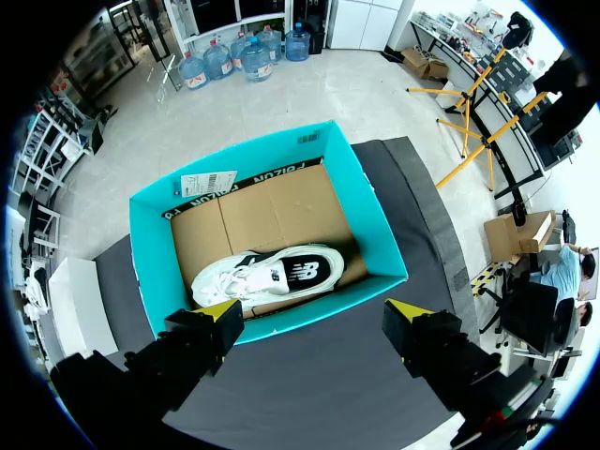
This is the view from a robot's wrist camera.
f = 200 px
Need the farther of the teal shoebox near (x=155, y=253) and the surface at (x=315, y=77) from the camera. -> The surface at (x=315, y=77) is deeper.
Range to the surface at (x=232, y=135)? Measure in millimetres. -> Depth: 1325 millimeters.
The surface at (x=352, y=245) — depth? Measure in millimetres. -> Roughly 407 millimeters from the viewpoint.
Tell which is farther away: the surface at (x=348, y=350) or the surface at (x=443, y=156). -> The surface at (x=443, y=156) sits farther back.
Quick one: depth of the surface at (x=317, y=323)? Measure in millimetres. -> About 374 millimeters from the camera.
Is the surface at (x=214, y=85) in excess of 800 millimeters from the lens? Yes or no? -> yes
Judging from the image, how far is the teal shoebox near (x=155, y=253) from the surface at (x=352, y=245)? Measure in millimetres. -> approx 406 millimeters
